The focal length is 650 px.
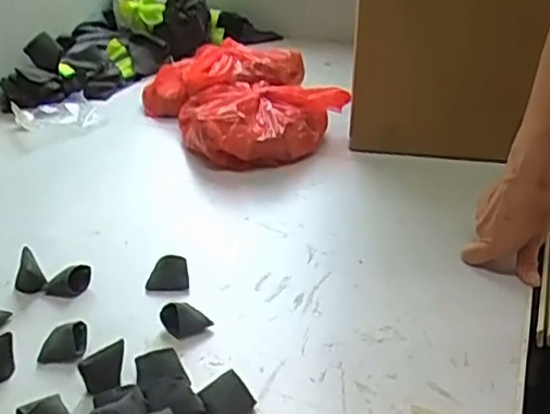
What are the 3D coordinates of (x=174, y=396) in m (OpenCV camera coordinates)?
(-0.080, 0.150, 0.514)

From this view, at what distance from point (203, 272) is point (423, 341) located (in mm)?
229

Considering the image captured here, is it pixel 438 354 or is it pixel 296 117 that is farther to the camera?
pixel 296 117

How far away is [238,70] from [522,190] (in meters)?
0.518

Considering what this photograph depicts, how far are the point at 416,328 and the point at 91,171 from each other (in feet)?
1.615

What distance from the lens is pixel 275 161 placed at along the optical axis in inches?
34.89

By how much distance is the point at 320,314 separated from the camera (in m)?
0.625

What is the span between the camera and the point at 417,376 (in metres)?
0.556

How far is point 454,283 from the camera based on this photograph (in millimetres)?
683

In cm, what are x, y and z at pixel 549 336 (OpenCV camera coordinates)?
(25.1, 11.8, 60.5)

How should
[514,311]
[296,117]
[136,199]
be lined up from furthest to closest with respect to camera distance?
1. [296,117]
2. [136,199]
3. [514,311]

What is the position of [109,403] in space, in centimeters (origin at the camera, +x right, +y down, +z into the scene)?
(-12.9, 15.3, 50.2)

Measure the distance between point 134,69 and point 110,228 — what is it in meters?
0.537

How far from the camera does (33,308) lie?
2.124 ft

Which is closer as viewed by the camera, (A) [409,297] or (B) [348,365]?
(B) [348,365]

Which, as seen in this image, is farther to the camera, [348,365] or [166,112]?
[166,112]

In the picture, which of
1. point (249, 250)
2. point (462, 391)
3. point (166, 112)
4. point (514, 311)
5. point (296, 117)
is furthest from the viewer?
point (166, 112)

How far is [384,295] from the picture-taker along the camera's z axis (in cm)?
65.0

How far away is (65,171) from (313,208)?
35.2cm

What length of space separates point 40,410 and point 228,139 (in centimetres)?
47.7

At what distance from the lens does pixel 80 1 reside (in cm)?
119.7

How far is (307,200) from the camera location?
0.810 m

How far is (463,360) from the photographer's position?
57.5 cm
